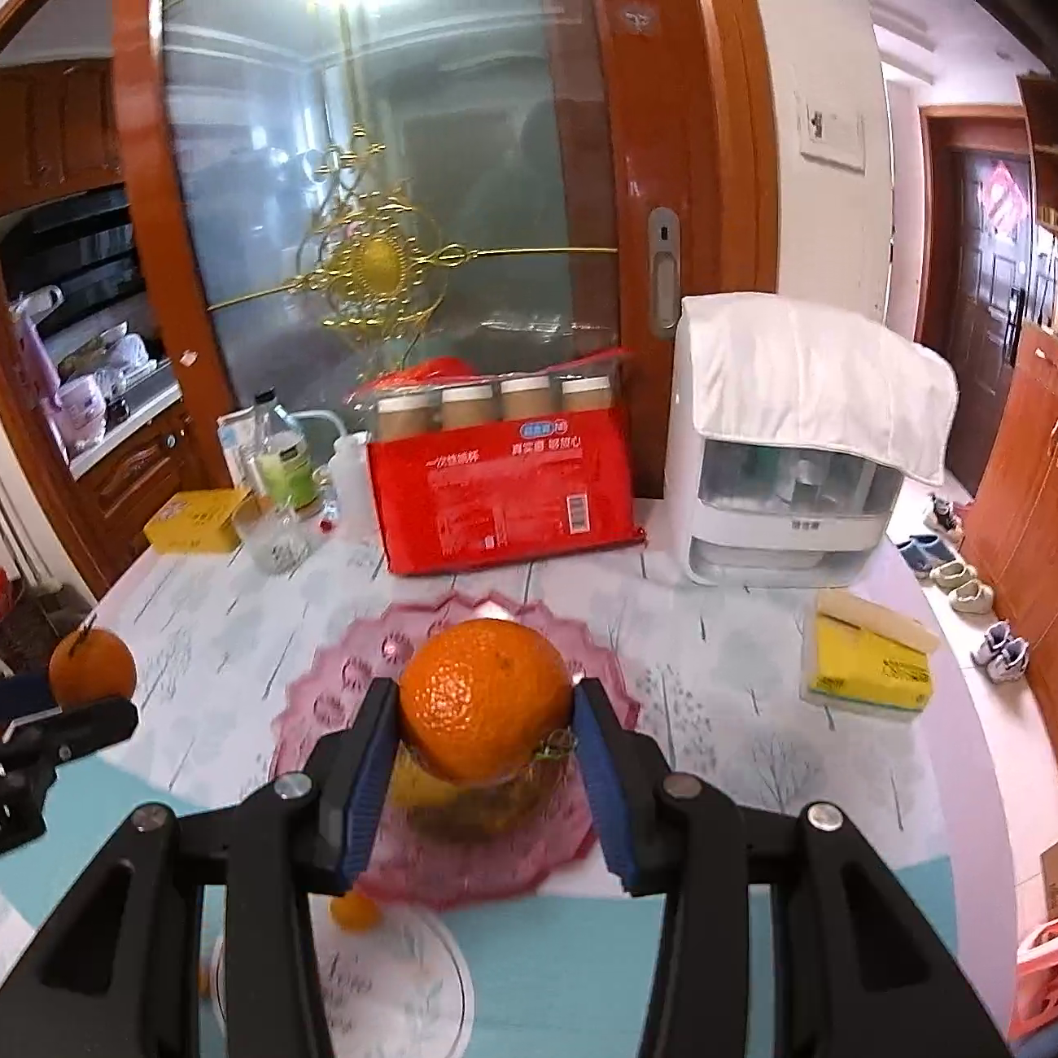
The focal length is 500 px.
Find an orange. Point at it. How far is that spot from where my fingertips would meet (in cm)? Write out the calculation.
Where the fingertips would meet: pixel (489, 697), depth ≈ 12.9 cm
Orange: pixel (485, 688), depth ≈ 10.5 cm
Forward = object depth - fingertip depth = 10.5 - 12.9 = -2.4 cm
Right of the fingertips ≈ -0.1 cm
Down from the fingertips ≈ -0.9 cm
Distance = sqrt(forward^2 + right^2 + down^2) = sqrt((-2.4)^2 + (-0.1)^2 + (-0.9)^2) = 2.6 cm
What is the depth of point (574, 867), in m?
0.309
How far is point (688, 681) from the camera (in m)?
0.422
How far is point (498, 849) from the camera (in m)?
0.301
